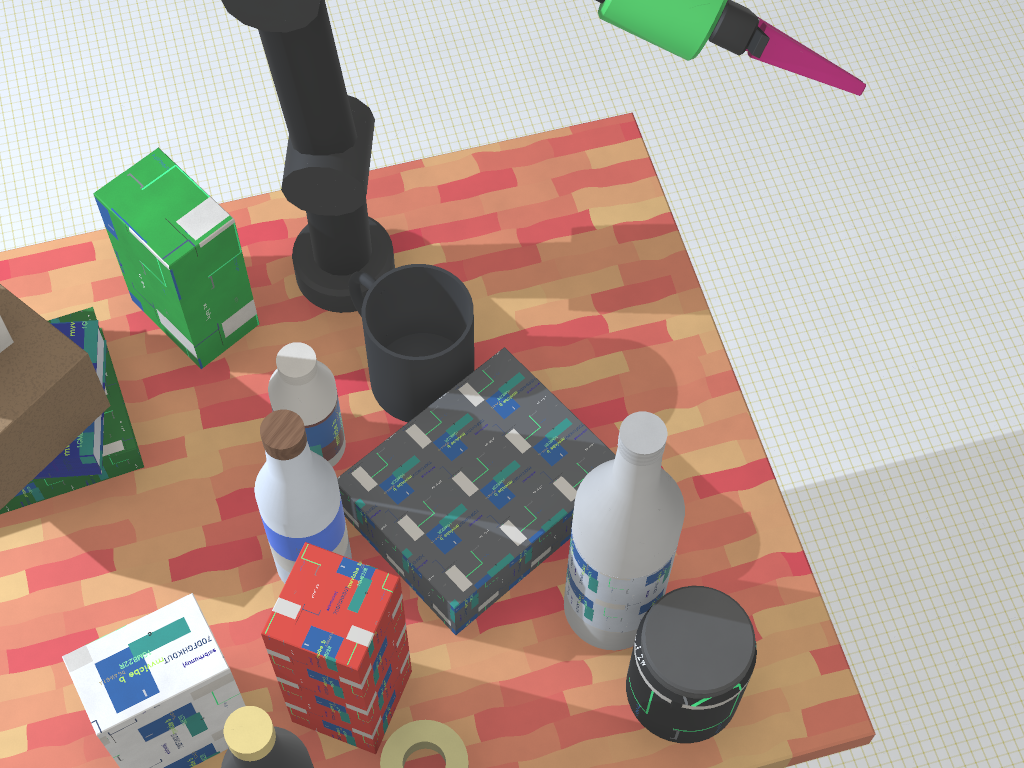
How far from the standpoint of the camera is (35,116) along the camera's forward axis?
2.38m

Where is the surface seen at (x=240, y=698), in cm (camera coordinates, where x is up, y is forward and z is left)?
(-22.2, 117.6, 19.2)

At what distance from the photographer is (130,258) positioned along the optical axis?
4.384ft

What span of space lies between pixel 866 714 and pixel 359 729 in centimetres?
38.6

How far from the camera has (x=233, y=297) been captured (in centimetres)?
136.1

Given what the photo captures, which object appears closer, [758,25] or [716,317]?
[758,25]

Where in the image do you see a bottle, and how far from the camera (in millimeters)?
(309, 398), 1261 millimeters

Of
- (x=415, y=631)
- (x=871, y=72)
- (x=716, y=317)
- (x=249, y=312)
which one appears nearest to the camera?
(x=415, y=631)

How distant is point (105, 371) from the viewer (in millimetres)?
1360

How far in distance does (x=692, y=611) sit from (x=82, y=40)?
161.4 cm

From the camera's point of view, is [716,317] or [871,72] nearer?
[716,317]

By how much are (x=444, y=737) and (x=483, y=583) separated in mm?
117

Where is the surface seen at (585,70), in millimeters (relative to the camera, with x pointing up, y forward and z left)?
(457, 2427, -107)

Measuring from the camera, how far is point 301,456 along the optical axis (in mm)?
1135

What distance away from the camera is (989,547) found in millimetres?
2079

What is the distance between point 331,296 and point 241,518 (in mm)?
204

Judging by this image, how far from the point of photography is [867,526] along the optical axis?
2.09 meters

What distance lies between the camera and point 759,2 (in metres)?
2.49
